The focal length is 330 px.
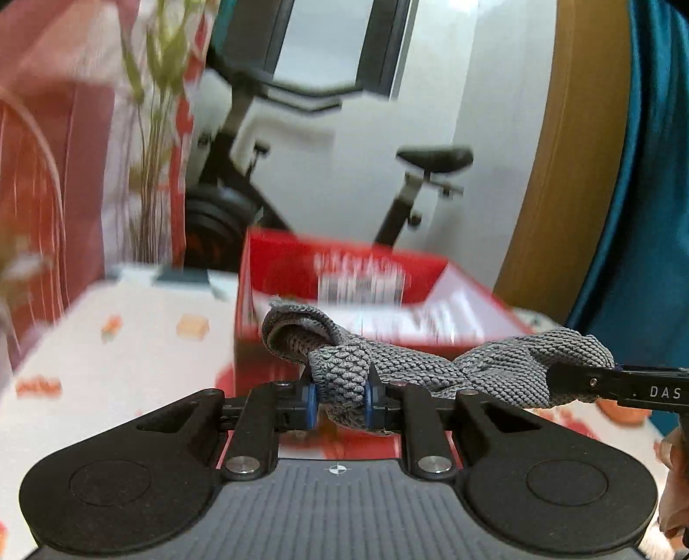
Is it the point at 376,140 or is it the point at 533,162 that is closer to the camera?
the point at 533,162

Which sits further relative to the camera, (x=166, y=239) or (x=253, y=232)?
(x=166, y=239)

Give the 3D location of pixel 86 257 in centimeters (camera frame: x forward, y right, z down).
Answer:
(38.3, -39.5, -3.8)

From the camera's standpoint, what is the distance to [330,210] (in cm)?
125.6

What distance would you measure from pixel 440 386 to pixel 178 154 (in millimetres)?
780

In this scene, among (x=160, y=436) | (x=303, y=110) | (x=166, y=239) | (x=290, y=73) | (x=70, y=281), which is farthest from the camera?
(x=290, y=73)

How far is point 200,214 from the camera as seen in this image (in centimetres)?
89.6

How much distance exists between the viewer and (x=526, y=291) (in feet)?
2.656

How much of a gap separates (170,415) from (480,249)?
102.1cm

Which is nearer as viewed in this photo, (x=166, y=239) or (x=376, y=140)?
(x=166, y=239)

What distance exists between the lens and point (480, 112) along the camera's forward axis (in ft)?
3.315

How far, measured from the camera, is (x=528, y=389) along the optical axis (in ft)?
0.458

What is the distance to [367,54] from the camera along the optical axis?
45.25 inches

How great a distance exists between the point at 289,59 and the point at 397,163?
0.638m

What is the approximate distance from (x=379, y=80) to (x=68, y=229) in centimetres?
129.3

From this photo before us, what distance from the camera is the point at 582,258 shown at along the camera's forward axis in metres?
0.798

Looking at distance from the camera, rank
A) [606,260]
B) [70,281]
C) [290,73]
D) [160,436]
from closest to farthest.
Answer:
[160,436] → [70,281] → [606,260] → [290,73]

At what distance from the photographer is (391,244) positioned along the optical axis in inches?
41.05

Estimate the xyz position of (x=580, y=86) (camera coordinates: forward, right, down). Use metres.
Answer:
(0.573, 0.625, -0.519)

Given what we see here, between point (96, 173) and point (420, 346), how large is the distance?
19.37 inches

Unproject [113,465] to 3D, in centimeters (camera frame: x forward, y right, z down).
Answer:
(4.7, -4.9, 3.9)

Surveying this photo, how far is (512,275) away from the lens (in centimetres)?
79.4

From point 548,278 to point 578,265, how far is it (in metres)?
0.133
